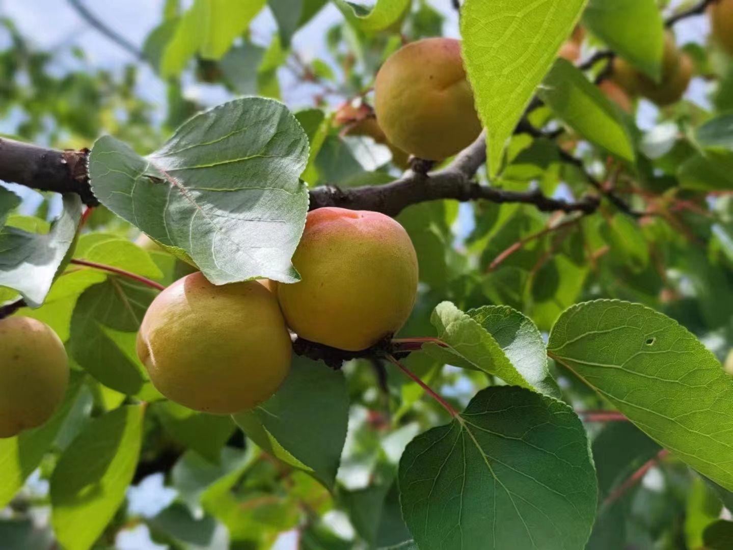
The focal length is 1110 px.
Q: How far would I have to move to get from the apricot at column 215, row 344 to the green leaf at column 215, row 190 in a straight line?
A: It comes to 0.050 metres.
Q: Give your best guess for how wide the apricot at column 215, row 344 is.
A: About 0.043 metres, judging by the image.
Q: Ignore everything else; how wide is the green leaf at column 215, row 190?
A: About 0.064 metres across.
